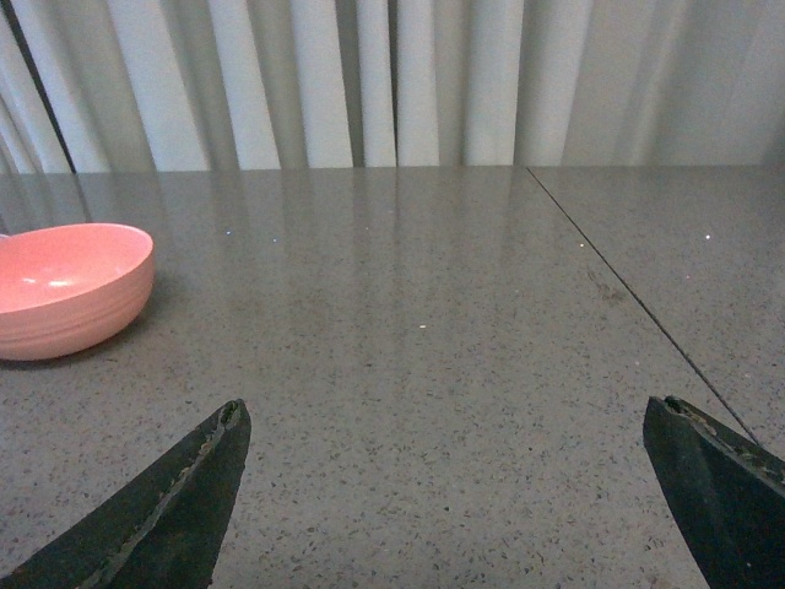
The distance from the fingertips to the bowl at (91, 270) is 372 mm.
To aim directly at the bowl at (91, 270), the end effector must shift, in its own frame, down.
